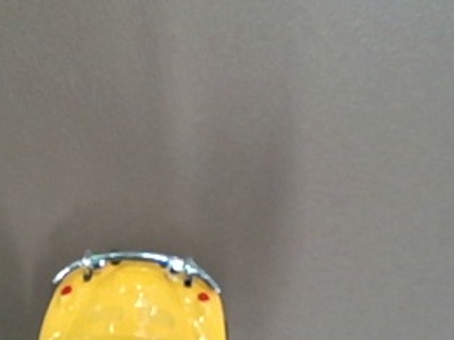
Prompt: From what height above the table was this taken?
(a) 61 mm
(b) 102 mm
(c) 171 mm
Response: (c)

